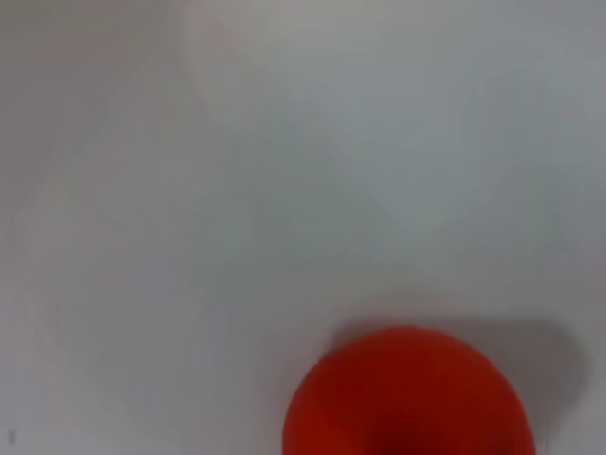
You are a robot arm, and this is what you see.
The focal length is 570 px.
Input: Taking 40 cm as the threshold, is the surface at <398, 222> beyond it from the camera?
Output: no
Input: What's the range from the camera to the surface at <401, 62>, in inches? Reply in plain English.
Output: From where the picture was taken, the surface at <401, 62> is about 9.1 in away.
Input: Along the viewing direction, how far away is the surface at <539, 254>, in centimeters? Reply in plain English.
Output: From the viewpoint of this photo, the surface at <539, 254> is 22.8 cm away.
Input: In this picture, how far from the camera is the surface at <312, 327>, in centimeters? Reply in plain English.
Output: The camera sees the surface at <312, 327> at a depth of 22.2 cm.
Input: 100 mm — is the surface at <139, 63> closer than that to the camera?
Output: no
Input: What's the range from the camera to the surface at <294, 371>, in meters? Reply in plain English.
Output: The camera sees the surface at <294, 371> at a depth of 0.220 m.
